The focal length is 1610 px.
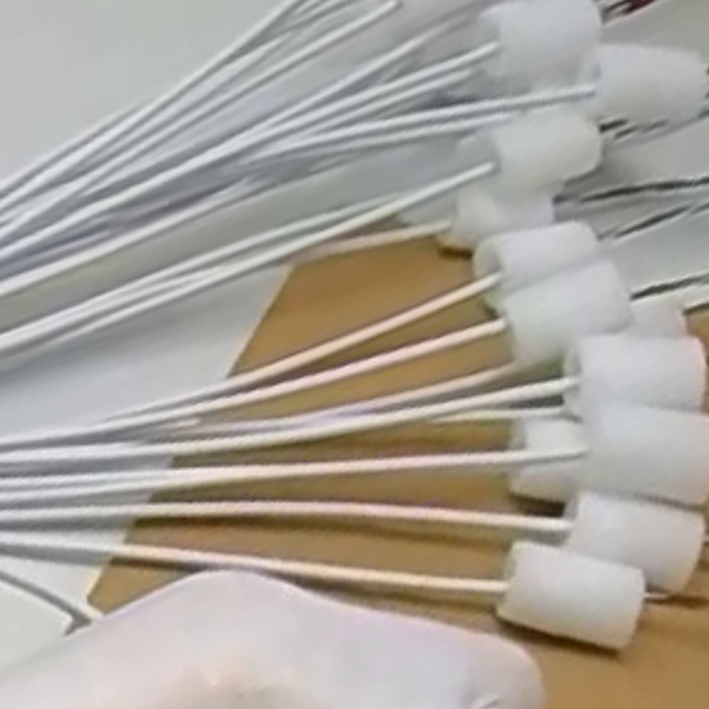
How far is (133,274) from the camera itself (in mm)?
473

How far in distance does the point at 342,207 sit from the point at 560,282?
7.9 centimetres

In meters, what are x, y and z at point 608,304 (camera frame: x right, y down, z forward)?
(0.069, -0.013, 0.452)

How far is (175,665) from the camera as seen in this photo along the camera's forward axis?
25.9cm

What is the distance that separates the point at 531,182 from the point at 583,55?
40 millimetres

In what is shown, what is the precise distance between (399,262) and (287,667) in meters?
0.260

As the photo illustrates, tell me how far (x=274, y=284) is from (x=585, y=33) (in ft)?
0.396

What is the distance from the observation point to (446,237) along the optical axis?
0.502m

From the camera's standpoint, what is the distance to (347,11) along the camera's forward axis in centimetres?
49.7

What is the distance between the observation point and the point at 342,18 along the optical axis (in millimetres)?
497

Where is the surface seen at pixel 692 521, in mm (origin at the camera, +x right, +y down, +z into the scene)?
(86, 43, 421)

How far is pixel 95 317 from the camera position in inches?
18.54

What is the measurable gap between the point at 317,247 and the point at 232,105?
49 millimetres

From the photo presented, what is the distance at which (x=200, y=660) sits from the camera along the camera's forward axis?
10.12 inches

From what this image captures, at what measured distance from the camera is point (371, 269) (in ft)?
1.639

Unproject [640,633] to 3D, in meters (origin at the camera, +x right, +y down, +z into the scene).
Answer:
(0.073, 0.072, 0.417)

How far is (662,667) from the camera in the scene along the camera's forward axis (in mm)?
416

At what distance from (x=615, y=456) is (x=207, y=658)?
0.625ft
